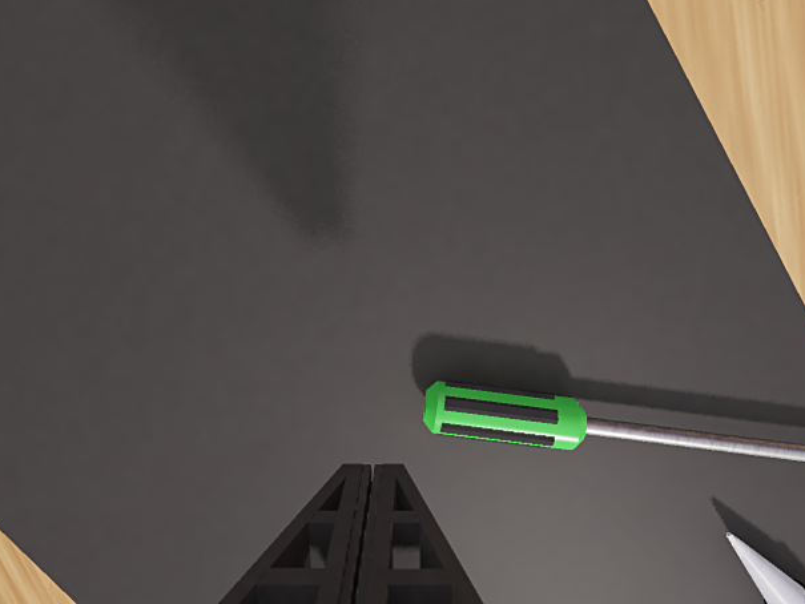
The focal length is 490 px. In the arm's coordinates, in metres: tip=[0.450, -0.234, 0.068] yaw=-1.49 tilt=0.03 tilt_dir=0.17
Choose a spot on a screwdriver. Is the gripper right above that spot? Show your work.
Screwdriver: pixel (570, 423)
Spot straight below the gripper: (389, 387)
Offset right in the image ≈ 0.054 m
Offset up in the image ≈ -0.003 m
Image right, in the arm's axes = (cos(yaw), sin(yaw)) = (cos(-1.49), sin(-1.49)) = (0.081, -0.997)
Image up, in the arm's axes = (-sin(yaw), cos(yaw)) = (0.997, 0.081)
Move = offset right × image right + offset up × image up = 0.054 × (0.081, -0.997) + (-0.003) × (0.997, 0.081) = (0.001, -0.054) m
Goal = tip + move = (0.450, -0.234) + (0.001, -0.054) = (0.451, -0.288) m
Distance to move = √(0.001² + (-0.054)²) = 0.054 m
Lined up (within 0.02 m)? 0.054 ≥ 0.02, so no
